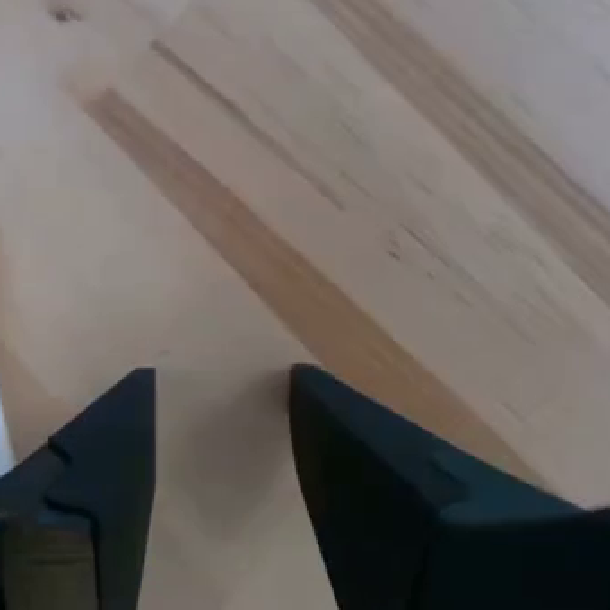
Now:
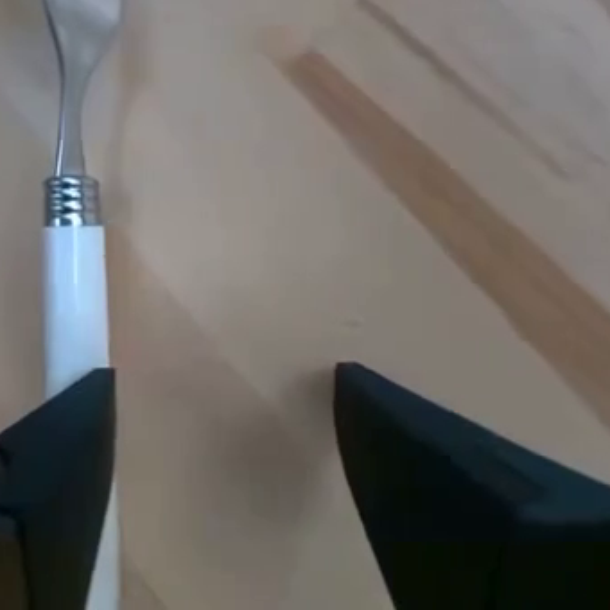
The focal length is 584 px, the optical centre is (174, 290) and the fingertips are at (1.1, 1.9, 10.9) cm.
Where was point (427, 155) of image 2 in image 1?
[222, 189]
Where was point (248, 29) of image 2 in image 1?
[53, 67]
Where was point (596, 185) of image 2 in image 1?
[366, 214]
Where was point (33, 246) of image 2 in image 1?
out of view
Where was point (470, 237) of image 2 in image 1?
[265, 267]
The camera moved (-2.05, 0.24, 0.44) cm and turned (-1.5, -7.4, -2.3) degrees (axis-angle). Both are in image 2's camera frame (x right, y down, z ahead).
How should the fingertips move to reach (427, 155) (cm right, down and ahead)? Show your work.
In image 1: (222, 189)
Lens distortion: small
With the camera's turn undone = (222, 189) rotated by (1.5, 7.4, 2.3) degrees = (304, 175)
Parallax in x = 304 - 427 = -123 px
Pixels from centre = 304 - 174 = 130 px
Depth = (focal length * move right - pixels from centre * move ahead) / parallax = (584 * (-2.05) - 130 * 0.44) / (-123) = (-1197.2 - 57.2) / (-123) = -1254.4 / (-123) = 10.2 cm
Right of the camera = (x - centre x) * depth / focal length = (427 - 174) * 10.2 / 584 = 4.4 cm
Down from the camera = (y - centre y) * depth / focal length = (155 - 290) * 10.2 / 584 = -2.4 cm
Offset = (right, down, depth) - fingertips = (4.4, -2.4, 10.2) - (1.1, 1.9, 10.9) = (3.3, -4.3, -0.7) cm
Is that point where the fingertips would close? no
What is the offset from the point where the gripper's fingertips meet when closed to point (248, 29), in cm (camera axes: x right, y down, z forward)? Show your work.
In image 1: (53, 67)
Lens distortion: small
With the camera's turn undone = (53, 67) rotated by (1.5, 7.4, 2.3) degrees = (138, 50)
Parallax in x = 138 - 248 = -110 px
Pixels from centre = 138 - 174 = -36 px
Depth = (focal length * move right - pixels from centre * move ahead) / parallax = (584 * (-2.05) - (-36) * 0.44) / (-110) = (-1197.2 - (-15.84)) / (-110) = -1181.36 / (-110) = 10.7 cm
Right of the camera = (x - centre x) * depth / focal length = (248 - 174) * 10.7 / 584 = 1.4 cm
Down from the camera = (y - centre y) * depth / focal length = (29 - 290) * 10.7 / 584 = -4.8 cm
Offset = (right, down, depth) - fingertips = (1.4, -4.8, 10.7) - (1.1, 1.9, 10.9) = (0.3, -6.7, -0.2) cm
Is that point where the fingertips would close? no
